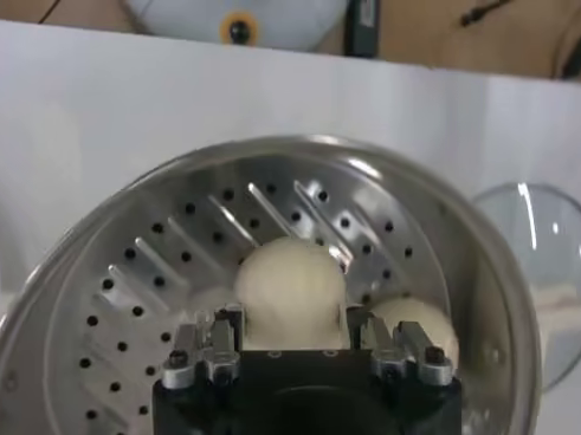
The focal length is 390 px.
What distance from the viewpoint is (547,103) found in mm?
486

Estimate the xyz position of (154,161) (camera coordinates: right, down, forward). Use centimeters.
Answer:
(-13.1, -5.4, 37.2)

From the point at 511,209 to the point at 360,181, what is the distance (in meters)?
0.312

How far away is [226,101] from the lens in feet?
1.266

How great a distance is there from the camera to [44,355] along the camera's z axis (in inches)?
8.79

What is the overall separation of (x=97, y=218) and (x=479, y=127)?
0.440 m

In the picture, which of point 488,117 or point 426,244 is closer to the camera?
point 426,244

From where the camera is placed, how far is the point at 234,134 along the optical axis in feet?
1.285

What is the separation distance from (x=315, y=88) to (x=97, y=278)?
0.285 metres

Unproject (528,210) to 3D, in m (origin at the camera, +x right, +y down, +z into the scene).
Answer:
(0.293, -0.008, 0.491)

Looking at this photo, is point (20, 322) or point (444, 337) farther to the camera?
point (444, 337)

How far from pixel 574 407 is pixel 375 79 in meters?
0.518

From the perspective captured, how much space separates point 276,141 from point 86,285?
147 mm

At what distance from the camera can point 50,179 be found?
348mm

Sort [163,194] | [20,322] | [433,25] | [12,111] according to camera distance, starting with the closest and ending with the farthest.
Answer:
1. [20,322]
2. [163,194]
3. [12,111]
4. [433,25]

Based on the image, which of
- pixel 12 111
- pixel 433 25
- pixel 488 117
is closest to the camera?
pixel 12 111

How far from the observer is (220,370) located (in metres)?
0.142

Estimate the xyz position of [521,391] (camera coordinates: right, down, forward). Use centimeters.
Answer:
(14.1, 10.7, 24.1)

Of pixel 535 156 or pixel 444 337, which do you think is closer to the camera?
pixel 444 337

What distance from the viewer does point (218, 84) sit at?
0.382 m

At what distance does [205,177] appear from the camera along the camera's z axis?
239mm

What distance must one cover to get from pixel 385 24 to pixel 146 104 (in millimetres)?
1035

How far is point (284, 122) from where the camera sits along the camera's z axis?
0.404m
